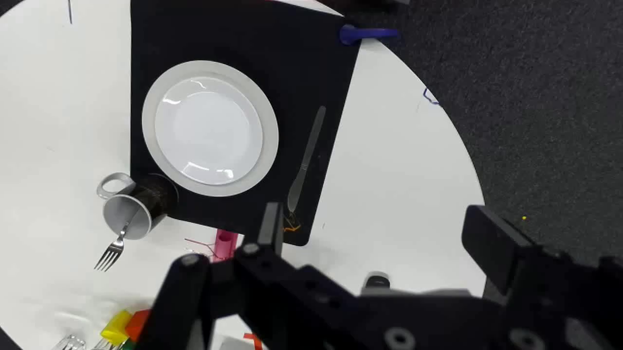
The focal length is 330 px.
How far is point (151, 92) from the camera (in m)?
0.567
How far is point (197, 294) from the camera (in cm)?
9.3
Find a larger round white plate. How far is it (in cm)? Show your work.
Location: (210, 130)
Endpoints: (142, 128), (277, 128)
Size in the image = 277 - 142 = 135 px
Real size ≈ 24.2 cm
Distance from the camera = focal length × real size / size in the image = 330 × 24.2 / 135 = 59.2 cm
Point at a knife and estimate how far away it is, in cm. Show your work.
Location: (297, 185)
Endpoints: (289, 210), (322, 106)
Size in the image = √((322 - 289)² + (210 - 106)²) = 109 px
Real size ≈ 21.3 cm
Distance from the camera = focal length × real size / size in the image = 330 × 21.3 / 109 = 64.5 cm
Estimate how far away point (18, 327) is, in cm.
85.0
